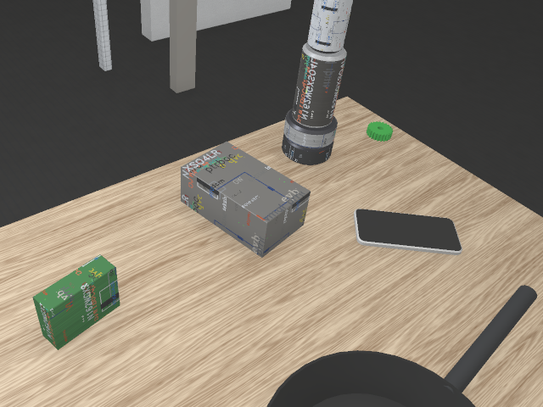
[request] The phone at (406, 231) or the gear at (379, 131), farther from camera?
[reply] The gear
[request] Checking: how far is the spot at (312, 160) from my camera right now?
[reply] Roughly 90.1cm
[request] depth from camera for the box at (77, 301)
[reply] Roughly 58.3cm
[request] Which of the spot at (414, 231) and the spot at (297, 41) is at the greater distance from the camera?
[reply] The spot at (297, 41)
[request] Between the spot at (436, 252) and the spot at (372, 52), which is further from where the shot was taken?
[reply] The spot at (372, 52)
